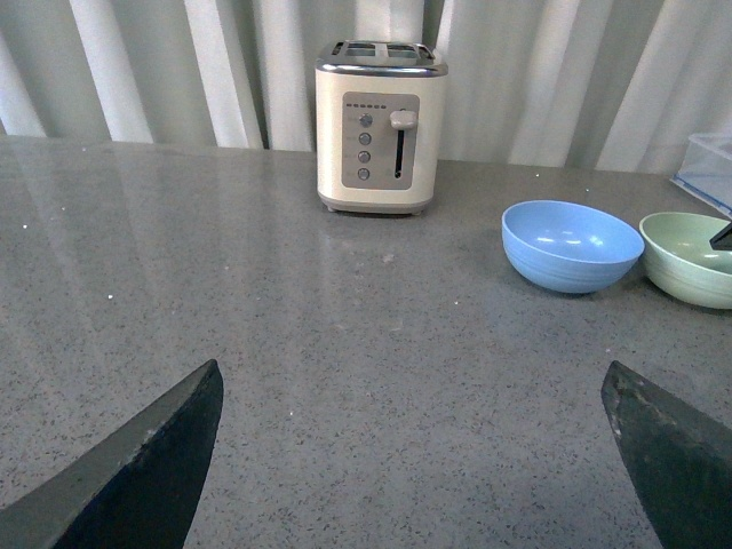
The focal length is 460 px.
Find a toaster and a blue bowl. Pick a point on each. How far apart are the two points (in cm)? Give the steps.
Toaster: pixel (380, 90), depth ≈ 48.5 cm
Blue bowl: pixel (550, 235), depth ≈ 50.6 cm
Gap in the image plane ≈ 24.3 cm
Depth gap = 50.6 - 48.5 = 2.1 cm
Straight-line distance = sqrt(gap in the image plane^2 + depth gap^2) = sqrt(24.3^2 + 2.1^2) = 24.4 cm
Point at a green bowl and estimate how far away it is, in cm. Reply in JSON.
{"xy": [669, 235], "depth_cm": 49.7}
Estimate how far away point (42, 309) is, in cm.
40.2
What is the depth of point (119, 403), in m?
0.317
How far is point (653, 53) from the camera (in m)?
0.666
